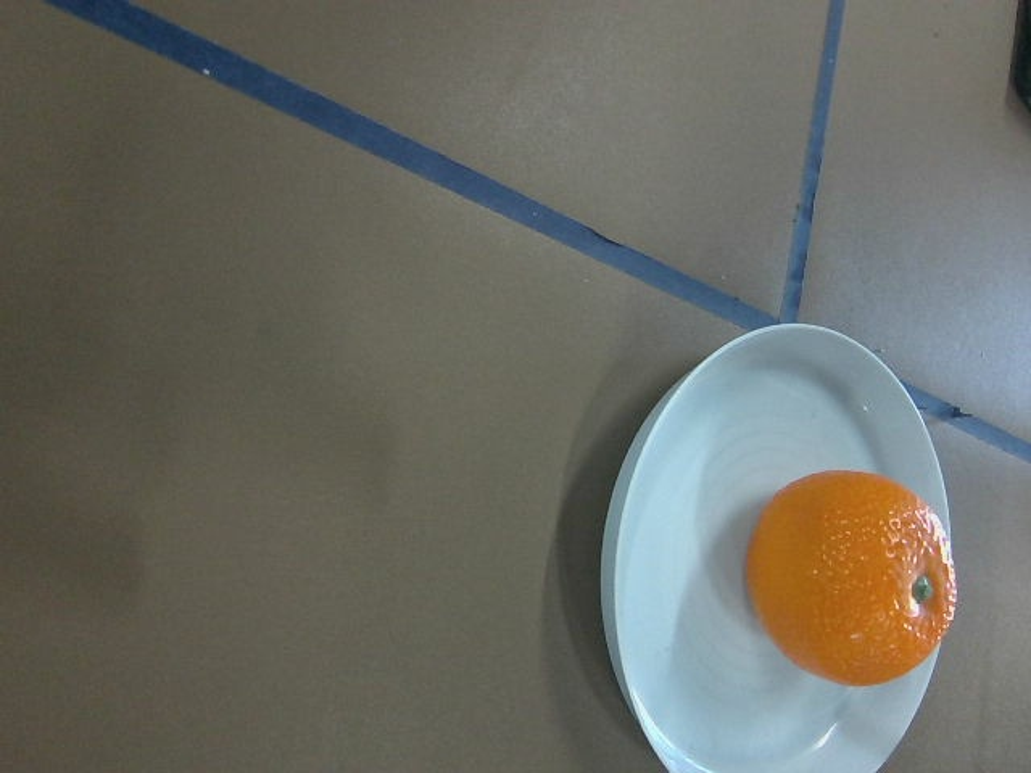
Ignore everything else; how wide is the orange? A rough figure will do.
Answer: About 0.07 m
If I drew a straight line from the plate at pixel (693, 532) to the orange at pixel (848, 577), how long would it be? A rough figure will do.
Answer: About 0.05 m
